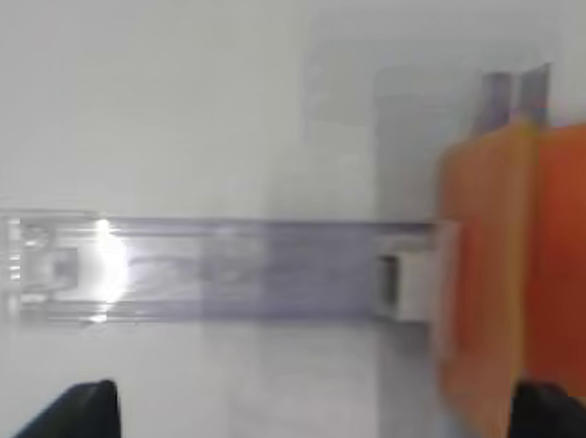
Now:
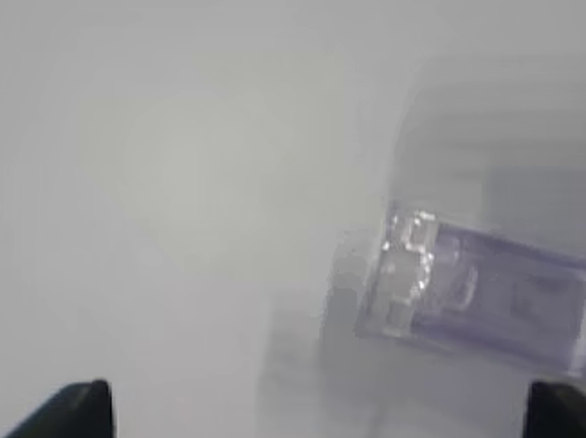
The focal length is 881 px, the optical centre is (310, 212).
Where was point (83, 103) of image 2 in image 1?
out of view
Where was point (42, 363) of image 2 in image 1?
out of view
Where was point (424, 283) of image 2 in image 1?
out of view
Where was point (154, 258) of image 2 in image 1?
out of view
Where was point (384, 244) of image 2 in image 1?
out of view
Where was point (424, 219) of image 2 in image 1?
out of view
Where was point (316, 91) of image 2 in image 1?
out of view
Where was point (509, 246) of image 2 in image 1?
out of view
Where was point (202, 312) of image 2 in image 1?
out of view
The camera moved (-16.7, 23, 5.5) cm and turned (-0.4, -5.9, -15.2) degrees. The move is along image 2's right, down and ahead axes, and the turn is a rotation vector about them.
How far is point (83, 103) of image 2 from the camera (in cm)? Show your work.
Same point in image 1: out of view, so can't triangulate
Estimated depth ≈ 26.8 cm
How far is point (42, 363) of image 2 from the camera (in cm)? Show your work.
Same point in image 1: out of view, so can't triangulate
Estimated depth ≈ 27.2 cm
